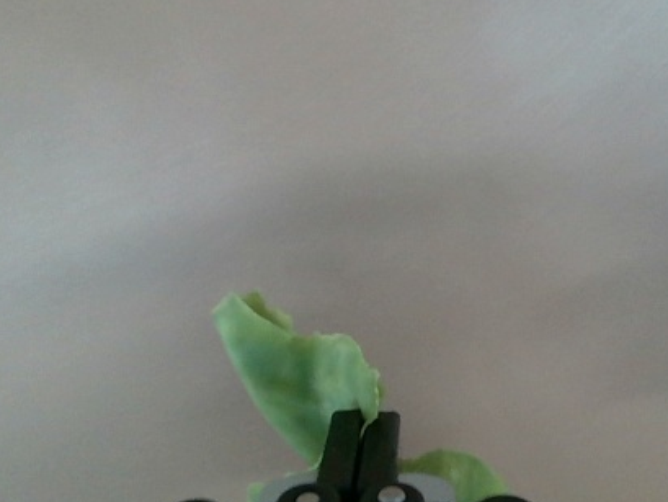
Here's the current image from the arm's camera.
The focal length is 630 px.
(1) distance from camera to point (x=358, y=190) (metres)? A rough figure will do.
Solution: 0.33 metres
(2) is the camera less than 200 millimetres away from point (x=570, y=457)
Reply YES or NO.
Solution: NO
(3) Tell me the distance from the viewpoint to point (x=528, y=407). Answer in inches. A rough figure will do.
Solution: 13 inches
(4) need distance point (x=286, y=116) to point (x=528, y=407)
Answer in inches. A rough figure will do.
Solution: 8 inches
